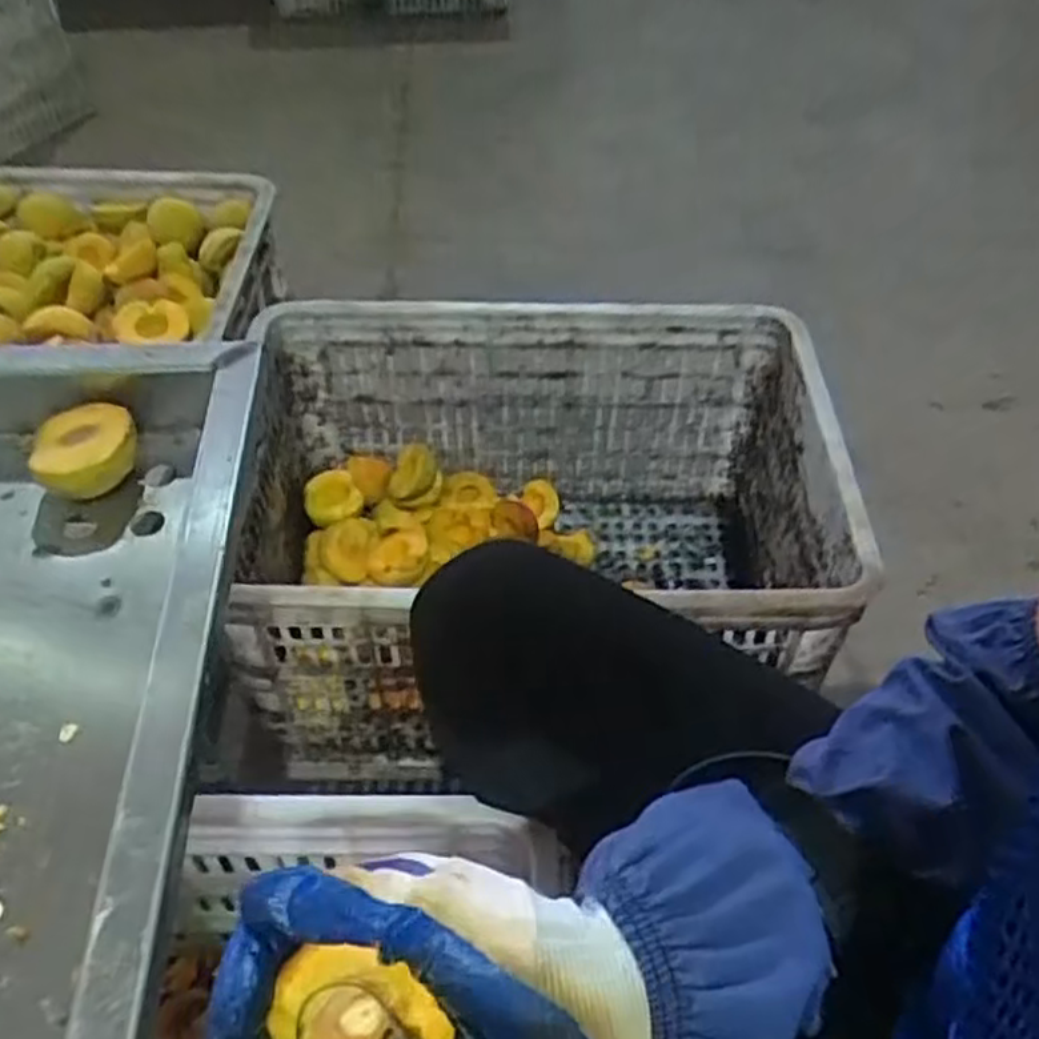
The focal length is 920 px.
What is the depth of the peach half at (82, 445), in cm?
55.6
